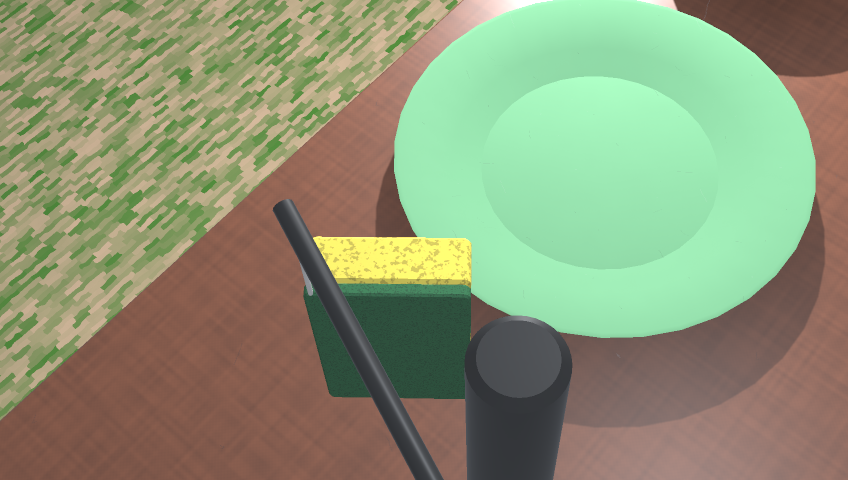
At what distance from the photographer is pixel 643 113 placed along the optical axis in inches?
28.25

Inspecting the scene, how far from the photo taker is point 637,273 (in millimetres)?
654

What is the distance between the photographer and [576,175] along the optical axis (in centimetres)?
69.4

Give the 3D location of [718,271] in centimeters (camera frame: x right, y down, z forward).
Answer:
(17.2, 1.8, 64.3)

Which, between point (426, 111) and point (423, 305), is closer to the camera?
point (423, 305)

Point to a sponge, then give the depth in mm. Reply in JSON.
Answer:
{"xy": [399, 313], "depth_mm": 470}

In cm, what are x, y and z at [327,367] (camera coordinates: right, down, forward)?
(-4.6, 6.0, 52.0)

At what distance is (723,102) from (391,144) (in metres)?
0.217

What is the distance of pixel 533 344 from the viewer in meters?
0.190

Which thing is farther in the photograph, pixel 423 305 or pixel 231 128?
pixel 231 128

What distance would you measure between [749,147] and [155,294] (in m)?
0.379

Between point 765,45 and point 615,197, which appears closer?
point 615,197

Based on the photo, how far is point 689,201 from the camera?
26.80 inches

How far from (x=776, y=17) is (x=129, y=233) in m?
1.138

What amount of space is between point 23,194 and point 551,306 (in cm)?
127.9

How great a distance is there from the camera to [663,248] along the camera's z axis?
2.178ft

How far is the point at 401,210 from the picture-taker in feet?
2.266

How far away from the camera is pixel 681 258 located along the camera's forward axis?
0.657m
